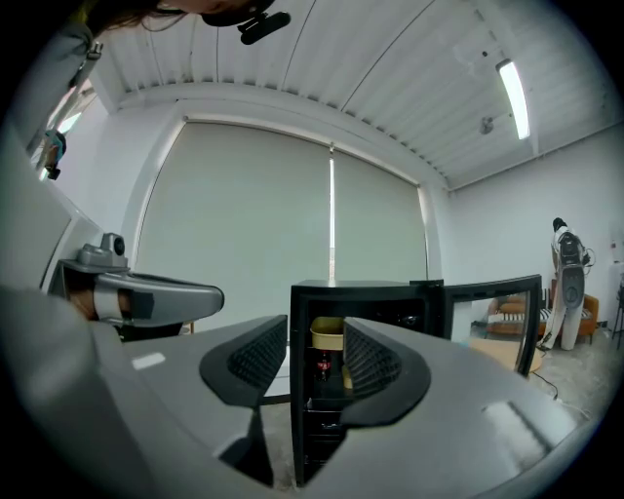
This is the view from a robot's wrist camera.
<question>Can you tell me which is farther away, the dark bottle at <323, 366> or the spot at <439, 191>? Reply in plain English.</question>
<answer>Given the dark bottle at <323, 366> and the spot at <439, 191>, the farther one from the lens is the spot at <439, 191>.</answer>
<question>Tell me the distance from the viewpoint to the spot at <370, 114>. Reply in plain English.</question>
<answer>The estimated depth of the spot at <370, 114> from the camera is 4.4 feet.</answer>
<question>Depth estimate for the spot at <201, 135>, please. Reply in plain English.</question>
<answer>From the lens, the spot at <201, 135> is about 3.5 feet away.</answer>
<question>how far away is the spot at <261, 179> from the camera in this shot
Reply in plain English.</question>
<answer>The depth at the spot at <261, 179> is 4.1 feet.</answer>
